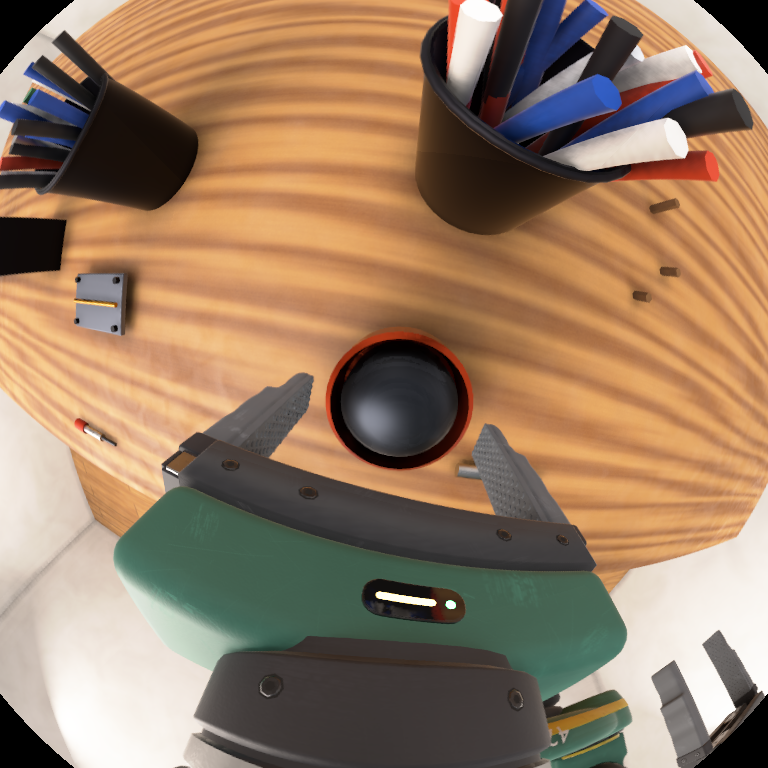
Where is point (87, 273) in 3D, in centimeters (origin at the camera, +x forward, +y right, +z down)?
(21.7, -36.6, -13.7)

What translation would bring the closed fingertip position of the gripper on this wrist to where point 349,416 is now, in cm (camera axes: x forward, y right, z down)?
(0.8, -3.0, 0.0)

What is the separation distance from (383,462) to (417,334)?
0.10m

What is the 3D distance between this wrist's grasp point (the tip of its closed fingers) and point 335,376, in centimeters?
4.7

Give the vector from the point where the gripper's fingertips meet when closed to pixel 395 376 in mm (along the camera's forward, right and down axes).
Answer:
(-8, -1, -25)

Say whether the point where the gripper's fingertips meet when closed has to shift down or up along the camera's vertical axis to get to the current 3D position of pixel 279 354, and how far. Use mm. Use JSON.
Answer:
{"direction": "up", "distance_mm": 47}

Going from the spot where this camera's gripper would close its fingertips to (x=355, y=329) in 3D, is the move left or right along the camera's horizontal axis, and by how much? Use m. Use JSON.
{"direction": "left", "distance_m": 0.031}

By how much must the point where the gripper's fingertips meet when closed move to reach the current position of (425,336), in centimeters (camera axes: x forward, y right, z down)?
(-0.2, 1.8, -5.0)

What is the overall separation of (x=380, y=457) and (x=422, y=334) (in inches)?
3.78

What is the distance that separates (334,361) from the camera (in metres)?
0.25

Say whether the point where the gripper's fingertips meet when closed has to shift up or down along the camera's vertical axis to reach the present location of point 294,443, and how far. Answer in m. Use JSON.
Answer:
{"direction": "down", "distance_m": 0.037}

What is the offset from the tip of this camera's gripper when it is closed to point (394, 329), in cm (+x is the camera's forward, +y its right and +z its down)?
(1.2, -0.1, -5.7)

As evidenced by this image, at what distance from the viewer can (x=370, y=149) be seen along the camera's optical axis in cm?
19.6

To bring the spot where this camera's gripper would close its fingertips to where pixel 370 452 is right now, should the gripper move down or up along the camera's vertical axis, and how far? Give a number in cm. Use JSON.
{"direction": "down", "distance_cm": 3.1}

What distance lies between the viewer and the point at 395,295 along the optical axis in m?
0.23

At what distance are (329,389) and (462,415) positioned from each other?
0.09 metres

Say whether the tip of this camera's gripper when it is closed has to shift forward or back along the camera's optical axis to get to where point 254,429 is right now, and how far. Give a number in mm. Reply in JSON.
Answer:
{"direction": "back", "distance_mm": 81}

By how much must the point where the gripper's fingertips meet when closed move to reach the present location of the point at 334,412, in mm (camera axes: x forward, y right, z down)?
(22, -42, -1)

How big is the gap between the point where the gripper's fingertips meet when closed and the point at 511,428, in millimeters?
135

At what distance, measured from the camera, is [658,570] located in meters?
1.09
